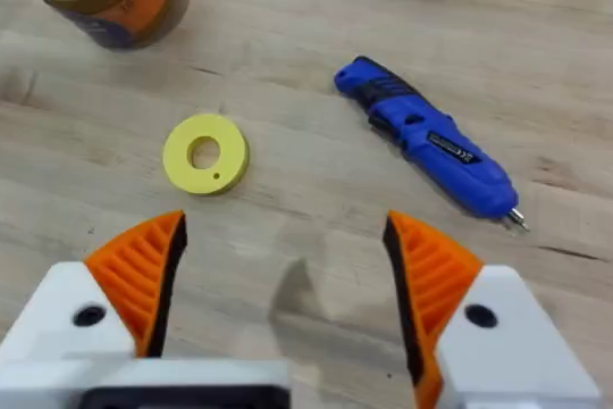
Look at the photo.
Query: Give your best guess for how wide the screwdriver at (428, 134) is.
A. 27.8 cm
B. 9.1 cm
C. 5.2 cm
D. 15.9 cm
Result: C
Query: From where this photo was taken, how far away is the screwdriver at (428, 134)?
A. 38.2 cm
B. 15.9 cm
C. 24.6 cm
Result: A
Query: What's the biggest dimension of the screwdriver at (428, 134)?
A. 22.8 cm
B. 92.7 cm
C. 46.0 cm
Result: A
